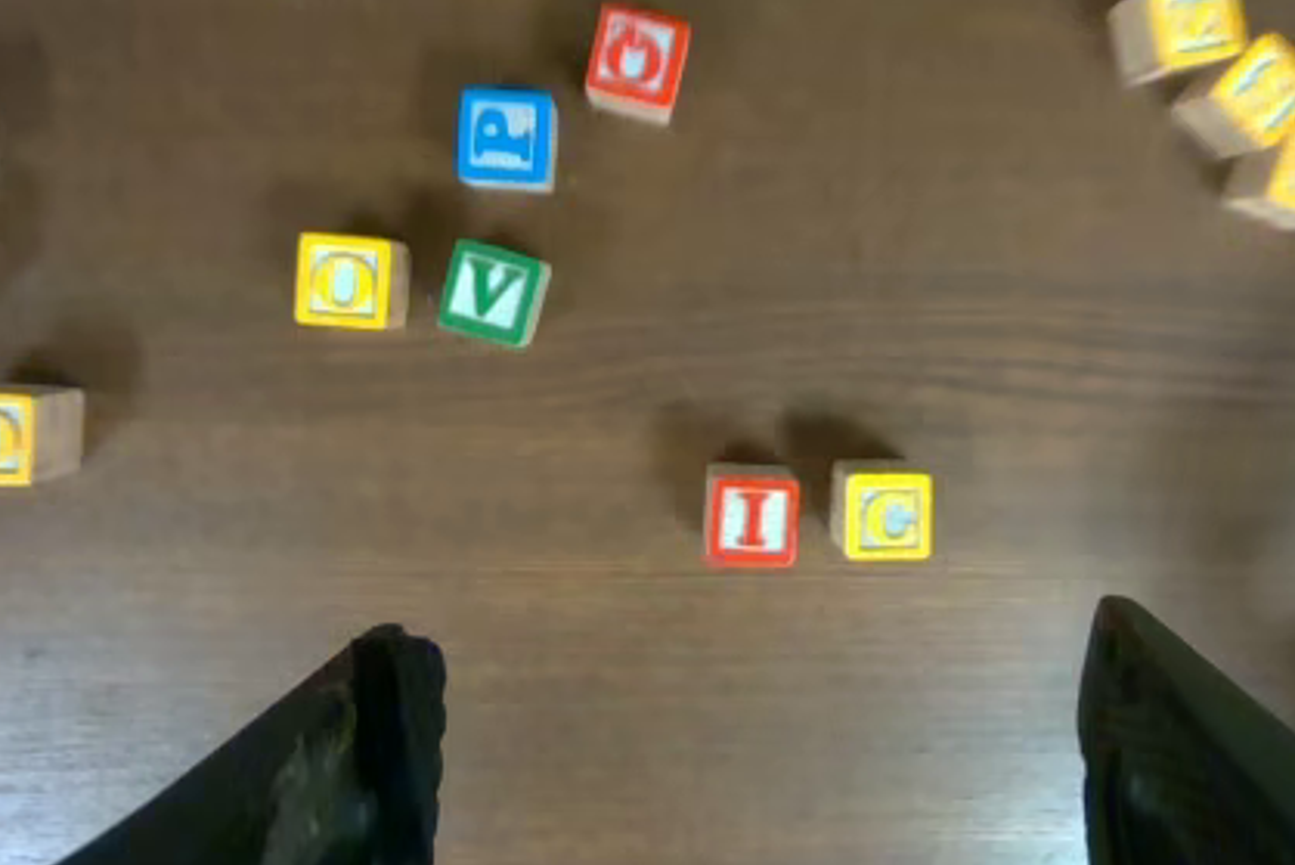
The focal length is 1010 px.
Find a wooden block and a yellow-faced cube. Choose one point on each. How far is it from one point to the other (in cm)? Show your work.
Wooden block: pixel (4, 426), depth ≈ 33.1 cm
Yellow-faced cube: pixel (348, 268), depth ≈ 33.8 cm
Difference in the image plane ≈ 12.4 cm
Depth difference = 33.8 - 33.1 = 0.7 cm
Distance = sqrt(difference in the image plane^2 + depth difference^2) = sqrt(12.4^2 + 0.7^2) = 12.4 cm
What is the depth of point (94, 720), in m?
0.365
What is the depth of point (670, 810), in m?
0.381
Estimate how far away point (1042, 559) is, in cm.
38.9
